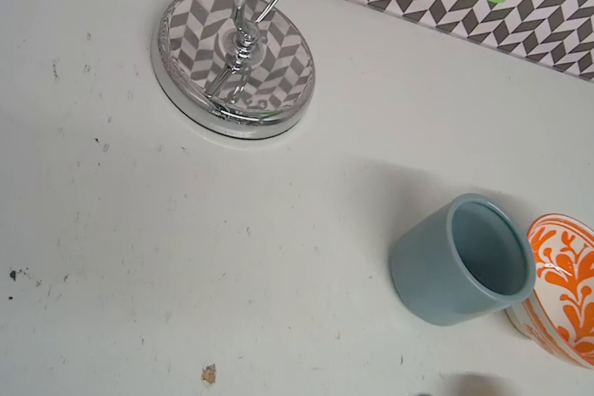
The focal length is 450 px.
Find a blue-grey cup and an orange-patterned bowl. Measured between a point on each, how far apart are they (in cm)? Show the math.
Blue-grey cup: pixel (442, 250), depth ≈ 31.2 cm
Orange-patterned bowl: pixel (582, 310), depth ≈ 38.8 cm
Offset in the image plane ≈ 16.3 cm
Depth offset = 38.8 - 31.2 = 7.6 cm
Total distance = √(offset in the image plane² + depth offset²) = √(16.3² + 7.6²) = 18.0 cm
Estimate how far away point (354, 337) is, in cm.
32.9
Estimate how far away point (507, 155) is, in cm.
49.1
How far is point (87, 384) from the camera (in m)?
0.259
